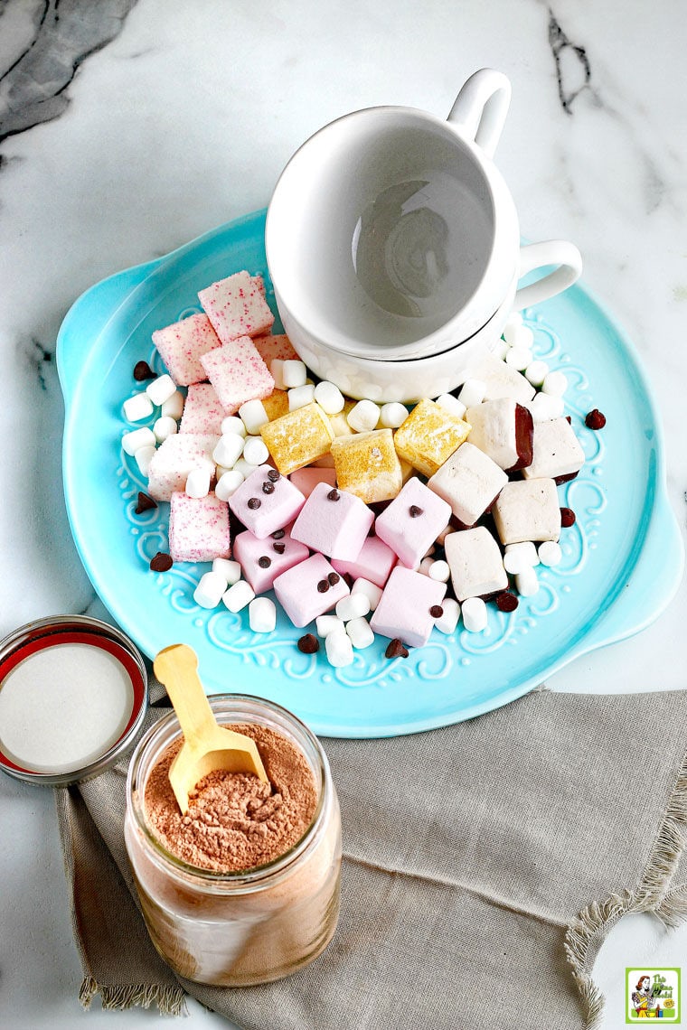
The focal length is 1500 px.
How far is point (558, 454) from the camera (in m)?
0.66
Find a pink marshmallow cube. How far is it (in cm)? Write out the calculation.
Pixel: (413, 521)
Endpoints: (399, 558), (427, 486)
Size in the image = √((427 - 399)² + (558 - 486)²) = 77 px
True size ≈ 3.3 cm
Depth = focal length · true size / size in the image = 1500 · 3.3 / 77 = 64.3 cm
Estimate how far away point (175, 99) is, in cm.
77.8
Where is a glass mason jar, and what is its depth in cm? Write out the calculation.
Pixel: (242, 900)
Endpoints: (228, 694), (244, 985)
Size in the image = √((244 - 228)² + (985 - 694)²) = 291 px
True size ≈ 10.1 cm
Depth = focal length · true size / size in the image = 1500 · 10.1 / 291 = 52.1 cm
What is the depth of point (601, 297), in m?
0.72
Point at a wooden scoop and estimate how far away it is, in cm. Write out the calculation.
Pixel: (200, 728)
Endpoints: (169, 648), (216, 767)
Size in the image = √((216 - 169)² + (767 - 648)²) = 128 px
True size ≈ 4.4 cm
Depth = focal length · true size / size in the image = 1500 · 4.4 / 128 = 51.6 cm
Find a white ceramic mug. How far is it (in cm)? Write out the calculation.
Pixel: (405, 233)
Endpoints: (278, 307), (501, 177)
Size in the image = √((501 - 278)² + (307 - 177)²) = 258 px
True size ≈ 11.5 cm
Depth = focal length · true size / size in the image = 1500 · 11.5 / 258 = 66.9 cm
